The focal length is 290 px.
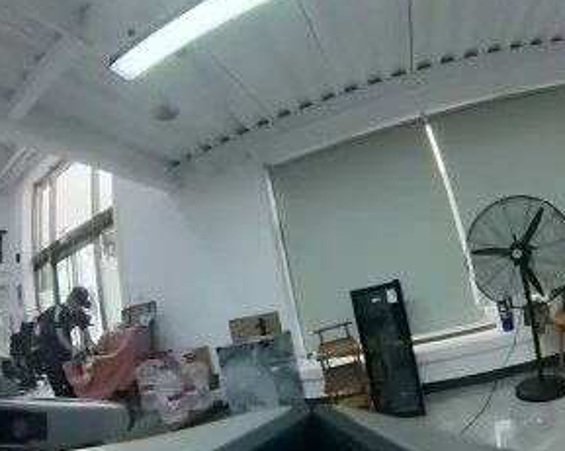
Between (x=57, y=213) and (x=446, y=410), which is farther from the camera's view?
(x=57, y=213)

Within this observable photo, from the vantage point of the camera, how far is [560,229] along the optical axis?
1.431 m

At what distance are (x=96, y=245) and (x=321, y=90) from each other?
4510 millimetres

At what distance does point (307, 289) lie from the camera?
2.949 m

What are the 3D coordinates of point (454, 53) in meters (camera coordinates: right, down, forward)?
(1.563, -1.680, 2.368)

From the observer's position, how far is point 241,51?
2156 millimetres

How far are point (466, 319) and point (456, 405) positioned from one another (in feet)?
2.769

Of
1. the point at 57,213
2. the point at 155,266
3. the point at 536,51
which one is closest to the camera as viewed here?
the point at 536,51

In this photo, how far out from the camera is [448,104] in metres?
2.660

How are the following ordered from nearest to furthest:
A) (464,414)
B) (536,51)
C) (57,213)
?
(464,414), (536,51), (57,213)

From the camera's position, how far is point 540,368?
1505 mm

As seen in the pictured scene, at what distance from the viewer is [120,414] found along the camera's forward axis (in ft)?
0.549

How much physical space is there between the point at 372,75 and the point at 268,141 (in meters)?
1.224

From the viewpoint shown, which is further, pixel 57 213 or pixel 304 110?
pixel 57 213

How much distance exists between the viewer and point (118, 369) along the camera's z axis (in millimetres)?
2534

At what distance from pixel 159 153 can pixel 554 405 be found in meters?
4.254

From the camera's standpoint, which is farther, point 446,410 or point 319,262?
point 319,262

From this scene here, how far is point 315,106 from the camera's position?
2.960m

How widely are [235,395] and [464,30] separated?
12.253 feet

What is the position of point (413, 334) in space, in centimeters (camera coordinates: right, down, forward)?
(122.8, 101.4, 247.0)

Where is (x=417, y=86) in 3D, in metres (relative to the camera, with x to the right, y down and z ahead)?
(1.249, -1.361, 2.566)

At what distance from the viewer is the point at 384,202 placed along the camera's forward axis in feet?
9.198

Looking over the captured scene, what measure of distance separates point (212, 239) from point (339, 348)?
203.1 centimetres
